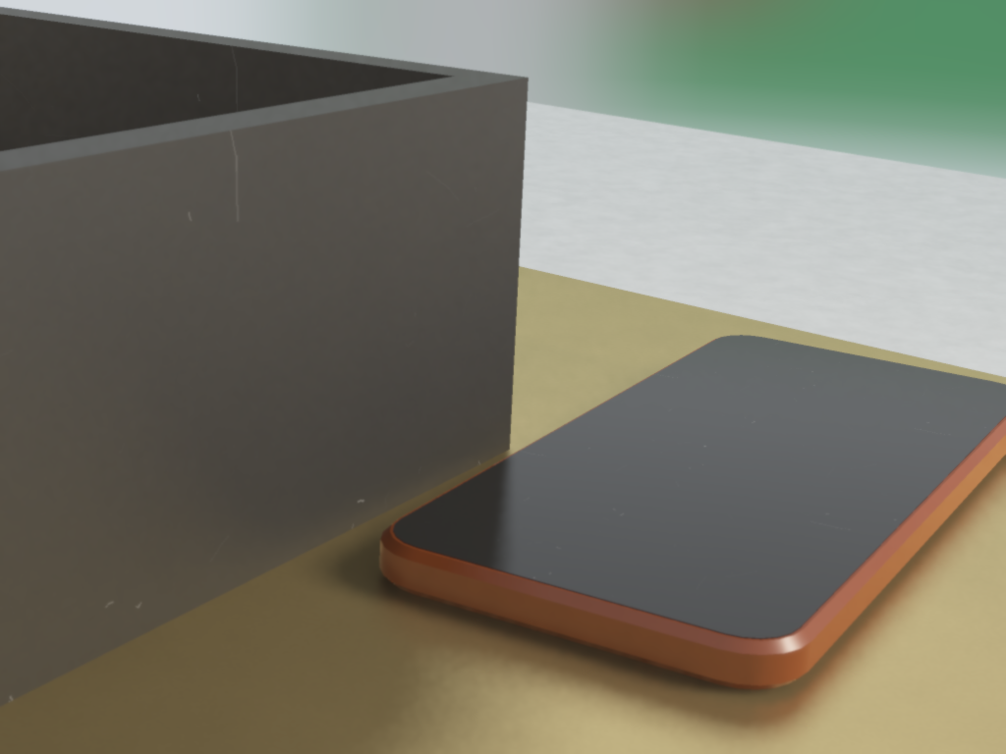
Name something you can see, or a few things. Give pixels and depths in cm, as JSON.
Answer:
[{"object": "phone", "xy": [712, 509], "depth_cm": 29.9}]

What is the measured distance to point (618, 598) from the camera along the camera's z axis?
263 millimetres

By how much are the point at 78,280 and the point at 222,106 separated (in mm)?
126

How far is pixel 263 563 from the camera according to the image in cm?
28.4

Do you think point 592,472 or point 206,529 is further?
point 592,472

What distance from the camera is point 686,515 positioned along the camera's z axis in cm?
29.6

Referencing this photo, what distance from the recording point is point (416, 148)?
297 millimetres

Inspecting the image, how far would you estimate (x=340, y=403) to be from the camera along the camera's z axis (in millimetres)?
293

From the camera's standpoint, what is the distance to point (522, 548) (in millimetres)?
279

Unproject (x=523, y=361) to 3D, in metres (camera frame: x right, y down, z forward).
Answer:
(0.005, -0.004, 0.404)

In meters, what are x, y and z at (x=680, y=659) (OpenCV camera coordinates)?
(0.026, 0.042, 0.255)

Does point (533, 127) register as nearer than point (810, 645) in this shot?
No

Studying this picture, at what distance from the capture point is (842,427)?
34.4 cm

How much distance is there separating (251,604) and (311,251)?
0.189 feet

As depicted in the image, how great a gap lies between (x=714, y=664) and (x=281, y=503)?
78 millimetres

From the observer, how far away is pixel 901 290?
11.677ft

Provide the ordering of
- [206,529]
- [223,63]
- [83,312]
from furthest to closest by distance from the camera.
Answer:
[223,63] > [206,529] > [83,312]

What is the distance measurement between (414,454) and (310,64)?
8.2cm
